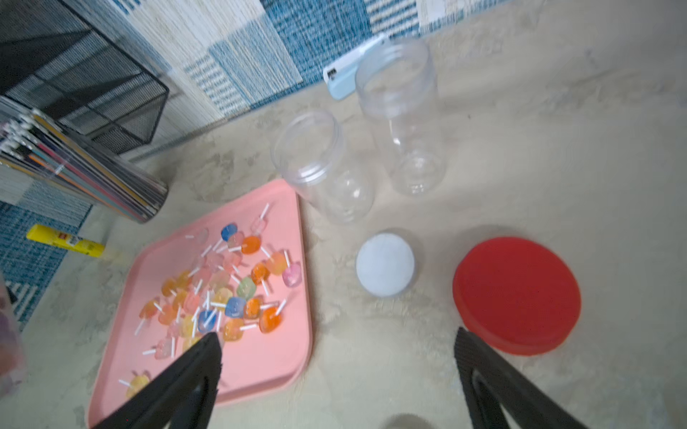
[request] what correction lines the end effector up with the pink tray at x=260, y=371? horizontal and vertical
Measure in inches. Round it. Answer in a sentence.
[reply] For a straight-on approach to the pink tray at x=260, y=371, shift the end effector 3 inches to the left and 6 inches down.
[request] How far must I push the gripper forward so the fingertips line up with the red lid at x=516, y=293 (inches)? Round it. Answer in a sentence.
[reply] The gripper's remaining advance to be level with the red lid at x=516, y=293 is 2 inches.
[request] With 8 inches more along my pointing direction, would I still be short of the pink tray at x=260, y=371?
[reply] No.
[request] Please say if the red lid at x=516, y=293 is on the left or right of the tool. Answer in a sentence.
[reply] To bring the tool in line with the red lid at x=516, y=293, nudge it right.
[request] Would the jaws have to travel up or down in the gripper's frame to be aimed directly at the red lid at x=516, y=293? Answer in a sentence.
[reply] To aim directly at the red lid at x=516, y=293, the end effector must shift, in its own frame, down.
